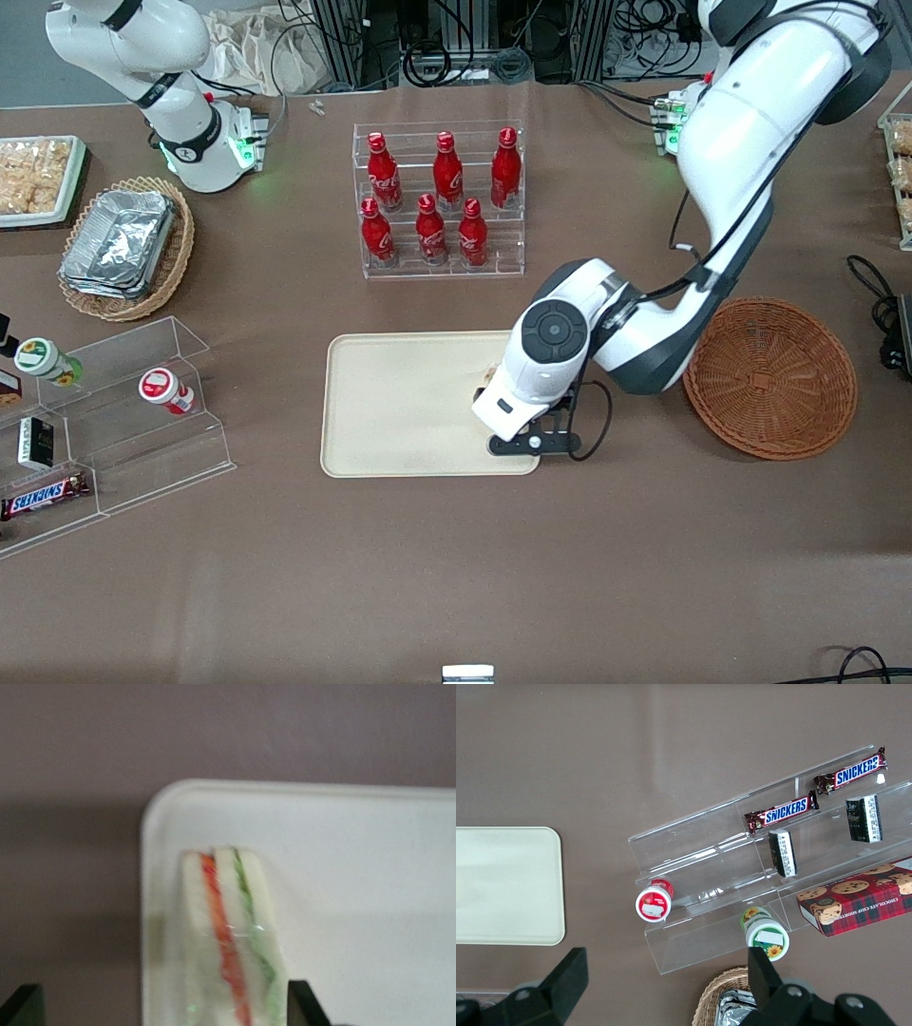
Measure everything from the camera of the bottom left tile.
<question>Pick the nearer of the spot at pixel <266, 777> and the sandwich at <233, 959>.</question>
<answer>the sandwich at <233, 959></answer>
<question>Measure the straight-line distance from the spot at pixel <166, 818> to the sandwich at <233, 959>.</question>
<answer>They're about 3.9 inches apart.</answer>
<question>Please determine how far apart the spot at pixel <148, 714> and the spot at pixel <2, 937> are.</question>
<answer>Straight line: 7.1 inches.</answer>
